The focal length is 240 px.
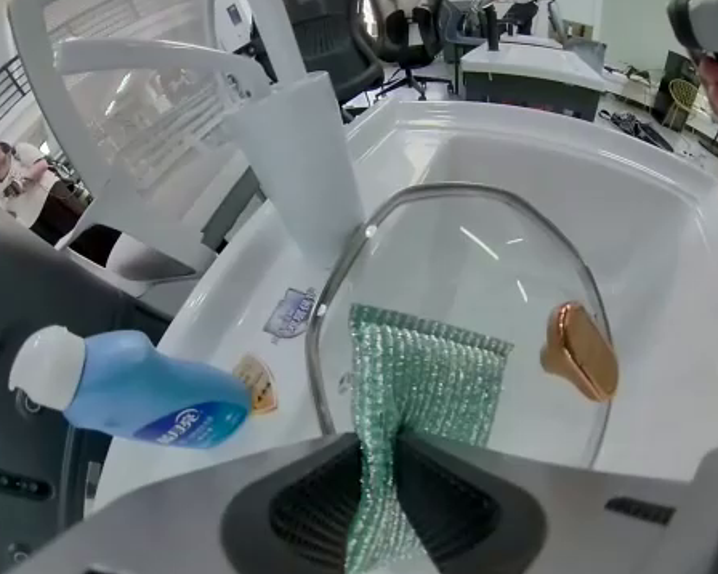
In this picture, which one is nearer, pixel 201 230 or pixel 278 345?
pixel 278 345

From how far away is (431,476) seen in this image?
7.2 cm

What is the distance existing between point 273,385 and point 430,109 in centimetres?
35.5

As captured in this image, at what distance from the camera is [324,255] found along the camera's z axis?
16.4cm

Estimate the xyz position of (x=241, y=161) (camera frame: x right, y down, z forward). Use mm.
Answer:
(-253, -275, 479)

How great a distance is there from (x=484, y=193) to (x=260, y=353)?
223 mm

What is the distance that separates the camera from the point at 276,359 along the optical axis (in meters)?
0.148

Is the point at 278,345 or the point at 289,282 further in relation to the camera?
the point at 289,282

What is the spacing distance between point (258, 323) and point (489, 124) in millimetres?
319

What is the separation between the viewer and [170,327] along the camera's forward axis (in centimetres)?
15.0

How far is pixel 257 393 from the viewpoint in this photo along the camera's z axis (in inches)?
5.42

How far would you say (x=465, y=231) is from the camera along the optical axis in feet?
0.952

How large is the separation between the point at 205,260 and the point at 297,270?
305 millimetres

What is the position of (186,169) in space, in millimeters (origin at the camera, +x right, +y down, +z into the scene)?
(-330, -234, 402)

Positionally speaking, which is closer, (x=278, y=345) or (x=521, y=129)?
(x=278, y=345)

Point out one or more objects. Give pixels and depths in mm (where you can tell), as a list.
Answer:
- lid [510, 271]: 286 mm
- cloth [425, 379]: 110 mm
- white arched faucet [282, 101]: 92 mm
- blue detergent bottle [132, 395]
- knob [582, 353]: 98 mm

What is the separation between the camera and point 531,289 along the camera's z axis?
26.8 centimetres

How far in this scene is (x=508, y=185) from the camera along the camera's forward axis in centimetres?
24.6
